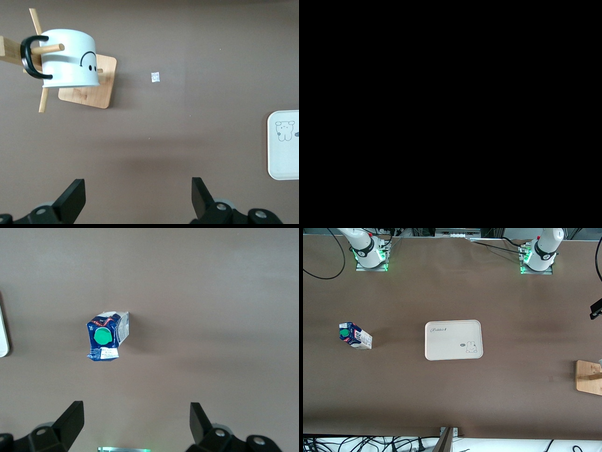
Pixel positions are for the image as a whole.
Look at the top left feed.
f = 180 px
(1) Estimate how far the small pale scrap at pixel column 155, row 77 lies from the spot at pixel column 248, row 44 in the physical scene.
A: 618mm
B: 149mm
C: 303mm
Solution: C
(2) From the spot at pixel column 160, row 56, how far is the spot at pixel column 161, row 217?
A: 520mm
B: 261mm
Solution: A
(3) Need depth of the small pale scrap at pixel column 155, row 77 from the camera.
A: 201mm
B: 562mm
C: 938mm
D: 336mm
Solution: B
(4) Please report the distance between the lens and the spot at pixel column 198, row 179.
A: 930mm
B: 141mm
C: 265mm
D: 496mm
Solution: B
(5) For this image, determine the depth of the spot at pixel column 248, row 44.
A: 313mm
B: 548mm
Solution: B
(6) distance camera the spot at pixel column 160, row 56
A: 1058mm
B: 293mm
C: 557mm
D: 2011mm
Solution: C
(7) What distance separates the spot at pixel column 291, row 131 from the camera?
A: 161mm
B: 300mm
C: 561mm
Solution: C
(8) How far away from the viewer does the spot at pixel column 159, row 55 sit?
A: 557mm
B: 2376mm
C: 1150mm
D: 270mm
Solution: A
